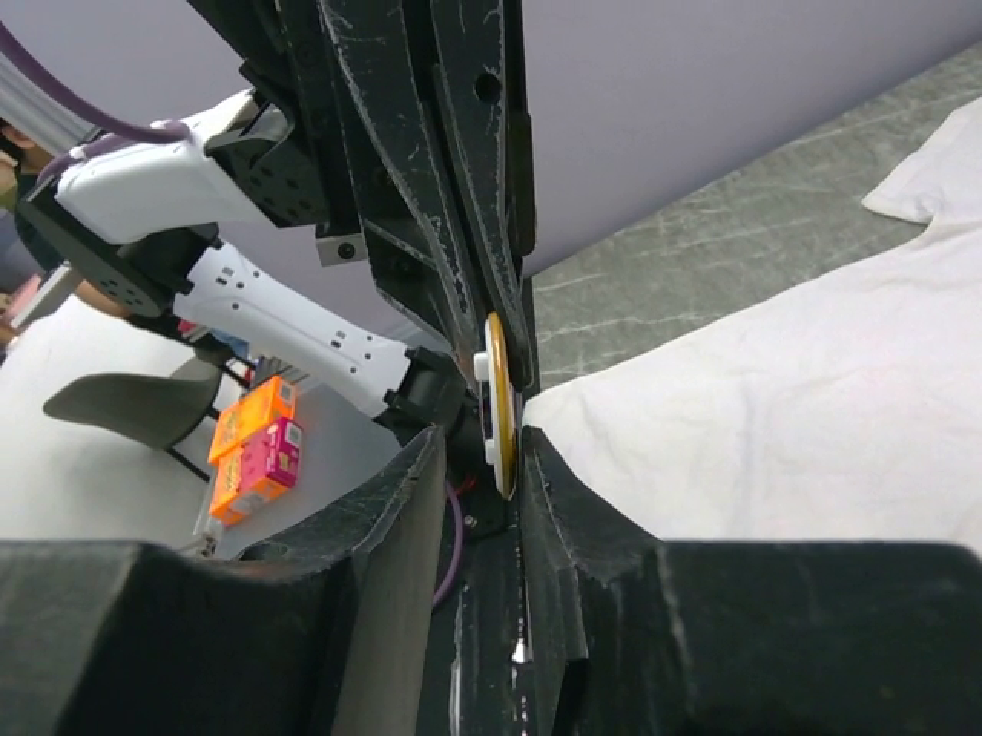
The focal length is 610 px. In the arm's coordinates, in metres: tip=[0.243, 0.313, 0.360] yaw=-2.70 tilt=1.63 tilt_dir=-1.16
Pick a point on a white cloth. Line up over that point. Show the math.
White cloth: pixel (817, 414)
Spot straight below the gripper: (481, 439)
Gap right in the picture ≈ 0.075 m
Gap up in the picture ≈ 0.208 m
Picture right, in the arm's axes = (cos(yaw), sin(yaw)) = (cos(-2.70), sin(-2.70)) = (-0.904, -0.427)
Picture up, in the arm's axes = (-sin(yaw), cos(yaw)) = (0.427, -0.904)
Move = gap right × picture right + gap up × picture up = 0.075 × (-0.904, -0.427) + 0.208 × (0.427, -0.904) = (0.021, -0.220) m
Goal = tip + move = (0.243, 0.313) + (0.021, -0.220) = (0.264, 0.093) m
Distance to move = √(0.021² + (-0.220)²) = 0.221 m
Lined up before the move (within 0.02 m)? 0.221 ≥ 0.02, so no
